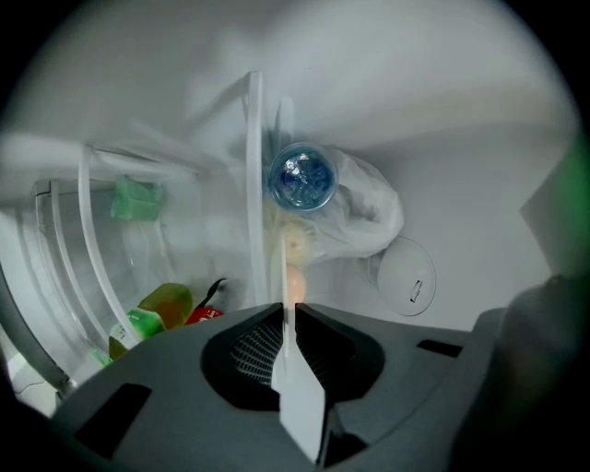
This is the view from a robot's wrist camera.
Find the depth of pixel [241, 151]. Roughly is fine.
20 cm, roughly.

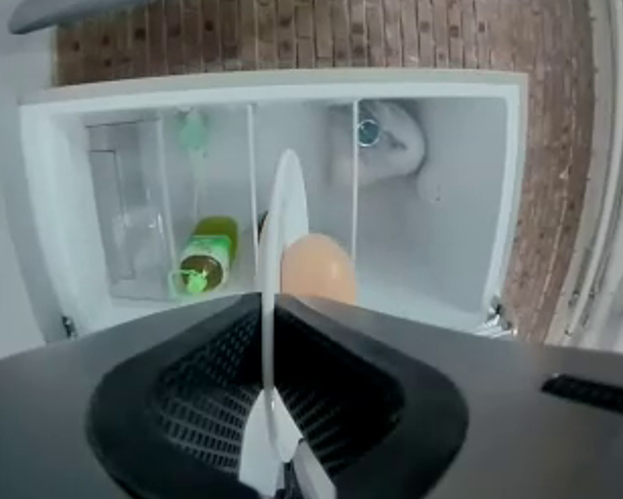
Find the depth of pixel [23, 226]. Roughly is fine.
36 cm, roughly.

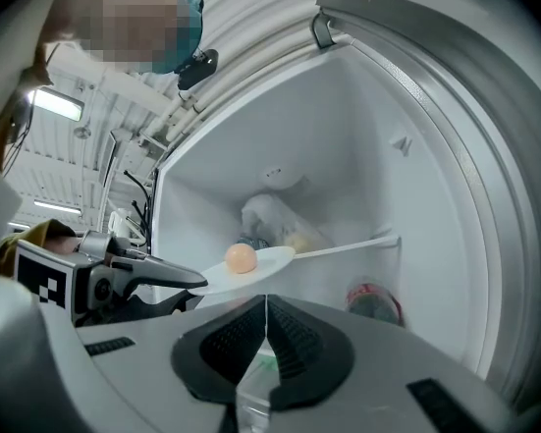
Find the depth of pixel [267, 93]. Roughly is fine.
18 cm, roughly.

